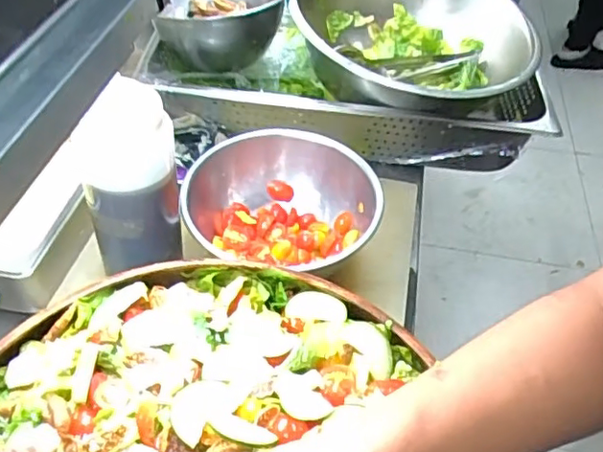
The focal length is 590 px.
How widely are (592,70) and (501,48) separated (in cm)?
196.0

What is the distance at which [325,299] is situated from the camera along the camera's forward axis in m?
0.480

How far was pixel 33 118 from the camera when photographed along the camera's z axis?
350 millimetres

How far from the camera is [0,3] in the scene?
17.81 inches

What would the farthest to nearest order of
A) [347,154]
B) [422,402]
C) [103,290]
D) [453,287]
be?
[453,287] > [347,154] > [103,290] > [422,402]

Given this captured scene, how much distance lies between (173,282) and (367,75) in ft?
1.096

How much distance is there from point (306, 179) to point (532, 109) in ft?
0.934

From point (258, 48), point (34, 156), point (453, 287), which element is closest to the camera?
point (34, 156)

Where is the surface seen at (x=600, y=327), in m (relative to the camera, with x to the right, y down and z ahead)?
(0.177, 0.060, 0.356)

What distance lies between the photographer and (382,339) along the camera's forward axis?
45.3 cm

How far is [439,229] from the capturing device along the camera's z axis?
1.835 metres

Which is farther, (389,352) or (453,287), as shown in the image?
(453,287)

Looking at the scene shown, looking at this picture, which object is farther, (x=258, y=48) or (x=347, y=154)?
(x=258, y=48)

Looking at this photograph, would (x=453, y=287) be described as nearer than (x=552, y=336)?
No

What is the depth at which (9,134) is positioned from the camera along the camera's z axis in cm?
35.5

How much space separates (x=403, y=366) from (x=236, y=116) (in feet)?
1.357

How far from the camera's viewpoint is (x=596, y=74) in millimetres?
2577

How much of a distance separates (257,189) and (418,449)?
0.403 meters

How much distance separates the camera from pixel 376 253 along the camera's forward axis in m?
0.637

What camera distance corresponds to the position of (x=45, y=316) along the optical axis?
441 mm

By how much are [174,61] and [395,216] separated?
1.127ft

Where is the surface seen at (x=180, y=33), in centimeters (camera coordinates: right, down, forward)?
(-14.6, -23.3, 71.2)

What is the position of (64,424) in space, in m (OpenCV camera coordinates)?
(-0.156, 0.131, 0.393)
